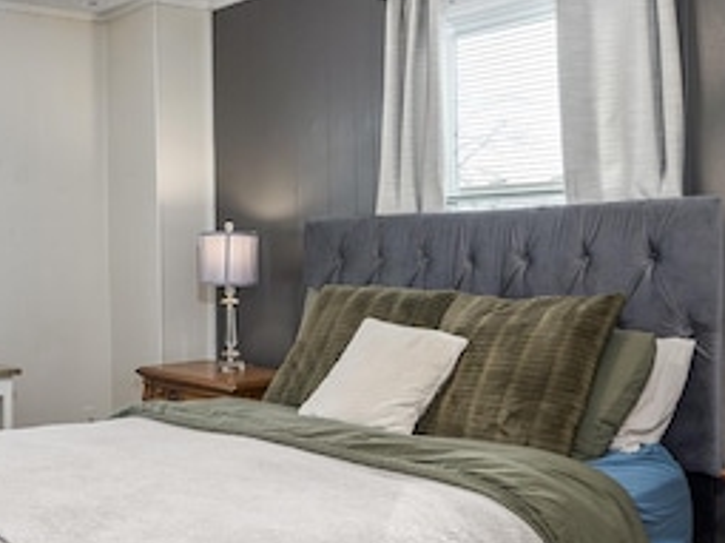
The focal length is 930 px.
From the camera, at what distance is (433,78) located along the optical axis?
3752 mm

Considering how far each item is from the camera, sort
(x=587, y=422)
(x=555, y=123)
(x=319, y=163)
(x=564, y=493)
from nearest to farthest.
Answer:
(x=564, y=493) → (x=587, y=422) → (x=555, y=123) → (x=319, y=163)

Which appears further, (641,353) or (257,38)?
(257,38)

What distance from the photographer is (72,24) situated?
486 centimetres

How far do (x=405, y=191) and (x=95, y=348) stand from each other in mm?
2090

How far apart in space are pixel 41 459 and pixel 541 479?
1.25 m

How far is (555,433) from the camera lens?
2.71 meters

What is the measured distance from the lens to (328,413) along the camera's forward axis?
9.96 ft

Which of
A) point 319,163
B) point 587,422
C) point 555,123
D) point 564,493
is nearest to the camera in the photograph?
point 564,493

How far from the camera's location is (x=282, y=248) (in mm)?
4451

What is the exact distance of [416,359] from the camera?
3021 millimetres

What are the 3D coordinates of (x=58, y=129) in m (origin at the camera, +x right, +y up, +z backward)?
(-1.63, 0.76, -4.77)

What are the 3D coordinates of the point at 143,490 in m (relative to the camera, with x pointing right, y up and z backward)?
(-0.50, -0.50, -2.07)

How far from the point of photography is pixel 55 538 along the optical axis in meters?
1.70

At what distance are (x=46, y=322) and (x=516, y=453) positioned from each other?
9.93 feet

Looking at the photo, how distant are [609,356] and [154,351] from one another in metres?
2.46

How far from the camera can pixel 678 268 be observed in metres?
3.00

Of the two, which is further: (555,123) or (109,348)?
(109,348)

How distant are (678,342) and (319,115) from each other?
1.94 m

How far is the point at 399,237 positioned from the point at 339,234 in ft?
1.16

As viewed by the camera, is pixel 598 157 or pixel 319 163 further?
pixel 319 163

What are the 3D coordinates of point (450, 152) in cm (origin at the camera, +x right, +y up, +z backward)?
(33, 47, -381)

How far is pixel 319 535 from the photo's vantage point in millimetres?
1827
